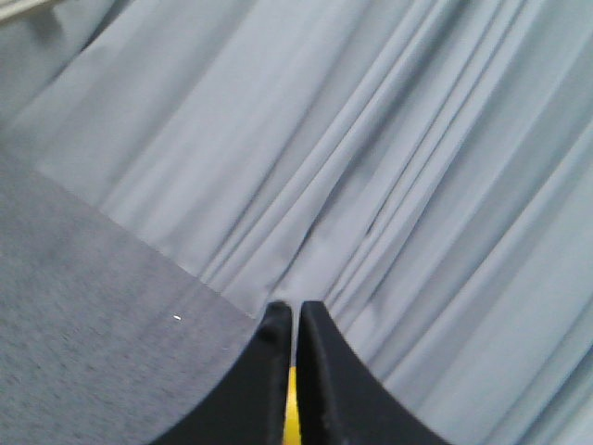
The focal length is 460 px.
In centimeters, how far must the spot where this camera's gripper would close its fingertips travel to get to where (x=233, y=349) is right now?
49.4

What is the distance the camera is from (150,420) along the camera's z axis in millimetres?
338

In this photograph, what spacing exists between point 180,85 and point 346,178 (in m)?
0.313

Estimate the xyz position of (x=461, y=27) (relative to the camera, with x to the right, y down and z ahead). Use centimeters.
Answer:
(27.3, -29.2, 76.3)

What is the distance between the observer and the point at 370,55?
2.450 ft

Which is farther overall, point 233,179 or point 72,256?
point 233,179

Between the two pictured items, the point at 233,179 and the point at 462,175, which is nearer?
the point at 233,179

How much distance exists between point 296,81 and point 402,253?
350mm

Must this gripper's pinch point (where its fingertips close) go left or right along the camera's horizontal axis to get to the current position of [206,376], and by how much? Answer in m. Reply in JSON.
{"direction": "left", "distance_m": 0.091}

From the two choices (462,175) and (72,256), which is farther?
(462,175)

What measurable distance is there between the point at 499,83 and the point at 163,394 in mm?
702

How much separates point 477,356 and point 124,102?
76.0cm

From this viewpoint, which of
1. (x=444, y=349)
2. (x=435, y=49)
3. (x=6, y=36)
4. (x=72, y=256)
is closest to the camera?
(x=72, y=256)

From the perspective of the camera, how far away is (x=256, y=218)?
758mm

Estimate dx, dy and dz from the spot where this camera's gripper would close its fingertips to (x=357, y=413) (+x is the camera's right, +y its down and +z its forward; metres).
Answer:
(0.009, -0.002, -0.047)

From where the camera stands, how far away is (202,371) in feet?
1.534

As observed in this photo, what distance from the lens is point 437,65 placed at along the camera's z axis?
0.770 metres

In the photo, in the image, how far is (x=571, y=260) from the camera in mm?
850

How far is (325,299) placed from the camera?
2.532 ft

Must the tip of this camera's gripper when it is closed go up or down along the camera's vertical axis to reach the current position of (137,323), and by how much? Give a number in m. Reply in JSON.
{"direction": "down", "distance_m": 0.088}

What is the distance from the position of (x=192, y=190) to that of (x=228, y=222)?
0.255ft

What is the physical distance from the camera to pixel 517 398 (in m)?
0.847

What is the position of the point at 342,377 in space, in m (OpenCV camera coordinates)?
(0.008, 0.030, 0.079)

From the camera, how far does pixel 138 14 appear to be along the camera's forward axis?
0.680m

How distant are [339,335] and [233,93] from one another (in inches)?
27.30

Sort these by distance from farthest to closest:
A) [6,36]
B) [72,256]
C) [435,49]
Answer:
[435,49], [6,36], [72,256]

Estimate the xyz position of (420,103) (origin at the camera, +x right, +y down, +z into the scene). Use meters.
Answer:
(0.205, -0.168, 0.765)
